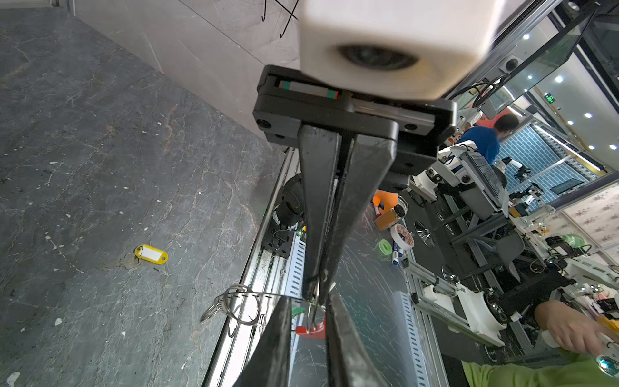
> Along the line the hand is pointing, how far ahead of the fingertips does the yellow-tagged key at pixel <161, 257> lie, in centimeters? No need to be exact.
22 cm
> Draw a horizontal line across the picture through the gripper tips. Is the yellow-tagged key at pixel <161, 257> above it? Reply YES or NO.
YES
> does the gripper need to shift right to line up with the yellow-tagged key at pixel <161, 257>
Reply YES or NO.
NO
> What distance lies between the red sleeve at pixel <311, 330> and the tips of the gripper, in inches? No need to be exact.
1 in
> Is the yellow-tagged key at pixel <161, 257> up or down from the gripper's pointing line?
down
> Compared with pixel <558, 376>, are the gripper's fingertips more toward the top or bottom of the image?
top
